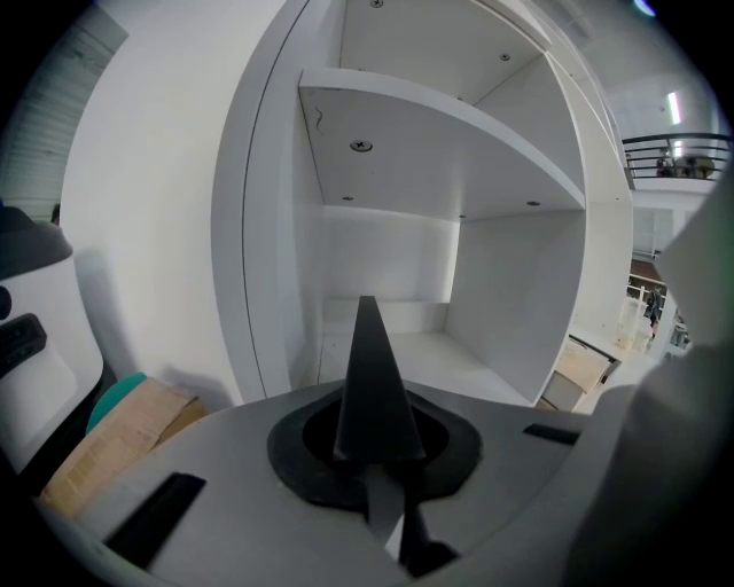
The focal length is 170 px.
[request] how far apart the surface at 278,376 and the surface at 334,257
[reply] 25.7 cm
[request] how far apart the surface at 475,220 and the surface at 522,330
[reply] 19.9 cm
[request] how far apart the surface at 431,249 and the surface at 255,351
[reply] 34.2 cm
[request] What's the range from the camera to the surface at 475,220?
[reply] 26.6 cm
[request] What's the distance to the surface at 431,249 from the camera position?
[reply] 33.5 cm
[request] Determine whether the surface at 522,330 or the surface at 334,257 is closer to the camera.
[reply] the surface at 522,330
